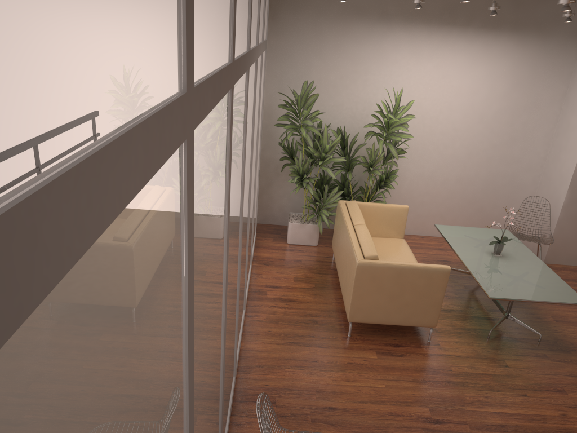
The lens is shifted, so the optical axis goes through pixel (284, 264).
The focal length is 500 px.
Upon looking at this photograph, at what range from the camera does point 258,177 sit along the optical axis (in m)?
6.36

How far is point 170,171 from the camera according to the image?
1.00 m

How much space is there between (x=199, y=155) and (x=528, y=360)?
4.32 metres

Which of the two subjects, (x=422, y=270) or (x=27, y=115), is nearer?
(x=27, y=115)

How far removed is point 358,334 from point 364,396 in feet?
3.01

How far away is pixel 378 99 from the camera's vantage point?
259 inches

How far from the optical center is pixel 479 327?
513 centimetres

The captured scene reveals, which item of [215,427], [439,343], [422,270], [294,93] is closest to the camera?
[215,427]

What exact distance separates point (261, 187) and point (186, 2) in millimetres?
6125

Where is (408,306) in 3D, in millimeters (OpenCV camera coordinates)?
(1151, 393, 4640)

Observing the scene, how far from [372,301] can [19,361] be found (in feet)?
14.2

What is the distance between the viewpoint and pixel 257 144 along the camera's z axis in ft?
17.0

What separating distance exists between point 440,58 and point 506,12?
0.91m

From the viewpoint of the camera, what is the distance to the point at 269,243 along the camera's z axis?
6.69 m

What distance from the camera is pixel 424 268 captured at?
14.7ft

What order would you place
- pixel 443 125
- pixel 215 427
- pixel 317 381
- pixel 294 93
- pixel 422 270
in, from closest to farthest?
pixel 215 427 < pixel 317 381 < pixel 422 270 < pixel 294 93 < pixel 443 125

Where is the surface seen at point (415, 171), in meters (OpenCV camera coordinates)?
(1.84, -1.31, 6.99)

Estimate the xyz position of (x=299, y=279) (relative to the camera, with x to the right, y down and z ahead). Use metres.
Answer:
(0.17, 0.17, 5.80)

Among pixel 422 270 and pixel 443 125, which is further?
pixel 443 125

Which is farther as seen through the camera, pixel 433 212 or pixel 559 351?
pixel 433 212

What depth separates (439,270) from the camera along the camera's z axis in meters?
4.48

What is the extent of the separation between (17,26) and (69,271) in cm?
24

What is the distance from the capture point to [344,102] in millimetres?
6592
